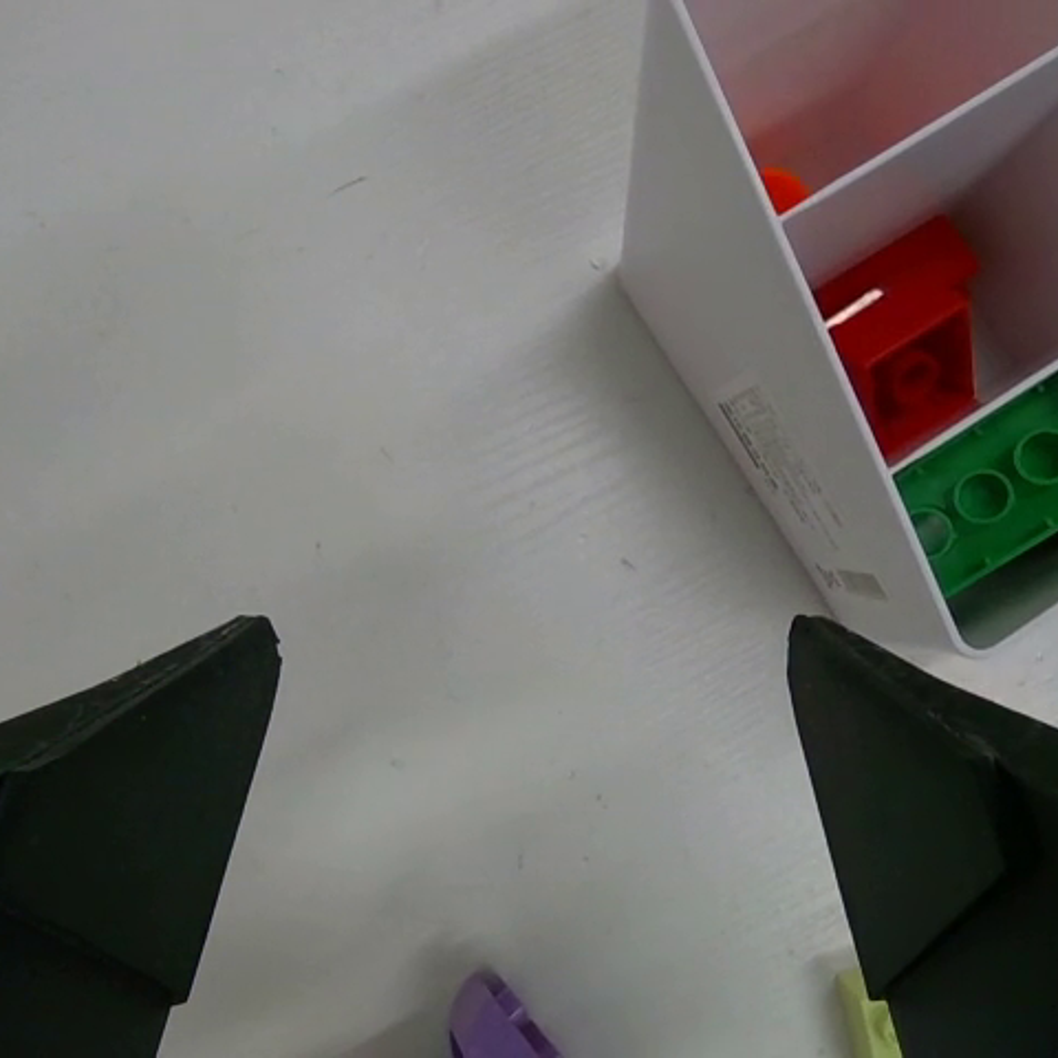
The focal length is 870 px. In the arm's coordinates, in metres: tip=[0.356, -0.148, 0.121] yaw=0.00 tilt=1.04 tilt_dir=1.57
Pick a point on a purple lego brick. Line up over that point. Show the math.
Purple lego brick: pixel (492, 1026)
Where the gripper would land: (537, 651)
Gap right in the picture: about -0.011 m
Gap up in the picture: about -0.095 m
Picture right, in the arm's axes = (cos(yaw), sin(yaw)) = (cos(0.00), sin(0.00)) = (1.000, 0.000)
Picture up, in the arm's axes = (-sin(yaw), cos(yaw)) = (0.000, 1.000)
Move = gap right * picture right + gap up * picture up = -0.011 * (1.000, 0.000) + (-0.095) * (0.000, 1.000) = (-0.011, -0.095) m
Target = tip + move = (0.356, -0.148) + (-0.011, -0.095) = (0.345, -0.243) m
Distance to move = sqrt((-0.011)^2 + (-0.095)^2) = 0.096 m
Already lined up (within 0.02 m)? 0.096 >= 0.02, so no
